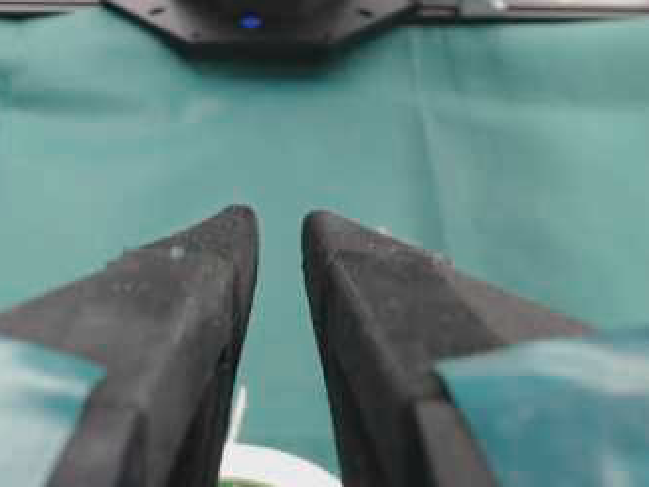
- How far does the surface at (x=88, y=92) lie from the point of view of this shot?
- 72.9 cm
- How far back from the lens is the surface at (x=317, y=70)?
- 76.1 cm
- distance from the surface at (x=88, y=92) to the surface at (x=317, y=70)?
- 13.9 cm
